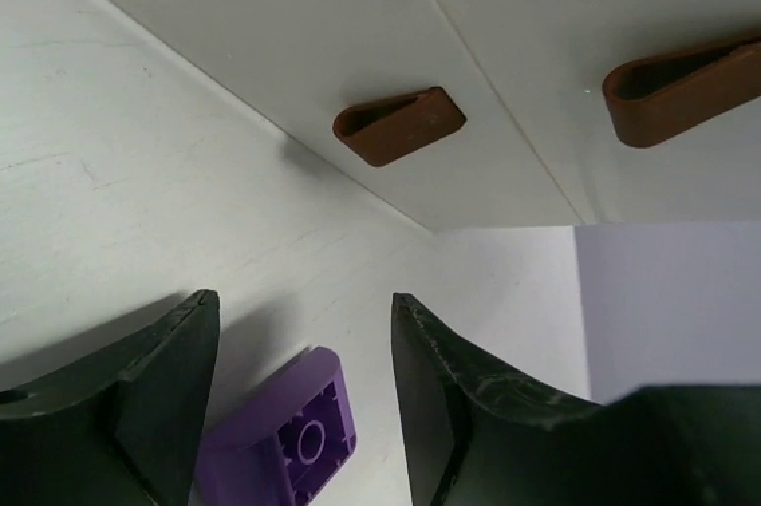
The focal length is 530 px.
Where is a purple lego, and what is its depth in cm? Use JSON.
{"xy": [268, 459], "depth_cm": 14.6}
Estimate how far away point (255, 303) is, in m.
0.171
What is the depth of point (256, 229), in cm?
17.2
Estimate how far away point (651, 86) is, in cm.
11.8
